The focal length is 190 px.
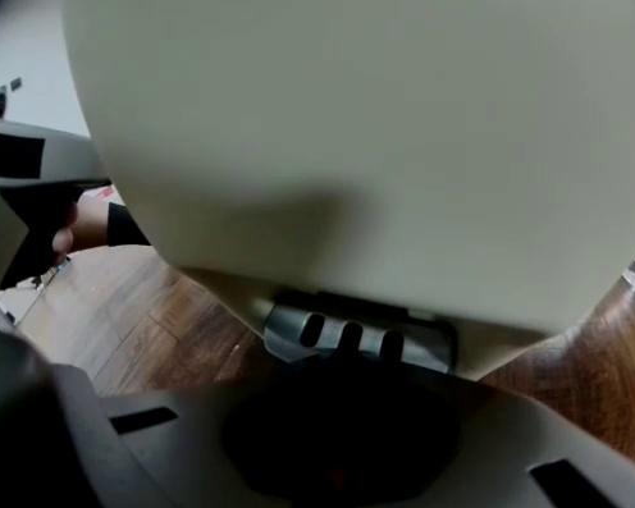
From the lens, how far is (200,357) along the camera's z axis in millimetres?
147

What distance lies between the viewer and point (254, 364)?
13.6cm

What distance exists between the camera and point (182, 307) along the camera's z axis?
21.0cm

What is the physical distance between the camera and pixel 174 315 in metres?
0.20

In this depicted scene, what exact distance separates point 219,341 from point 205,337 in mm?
20

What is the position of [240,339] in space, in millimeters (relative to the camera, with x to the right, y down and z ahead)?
(-68, 73, 155)

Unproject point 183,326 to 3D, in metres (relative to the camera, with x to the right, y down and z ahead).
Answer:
(-0.146, 0.076, 0.184)

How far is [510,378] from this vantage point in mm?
75

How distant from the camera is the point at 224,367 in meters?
0.14

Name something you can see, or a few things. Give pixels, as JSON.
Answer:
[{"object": "grey foot pedal", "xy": [357, 337]}]

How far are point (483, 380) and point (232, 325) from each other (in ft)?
0.67

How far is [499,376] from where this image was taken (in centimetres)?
7.9

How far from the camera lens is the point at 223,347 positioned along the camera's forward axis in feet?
0.50
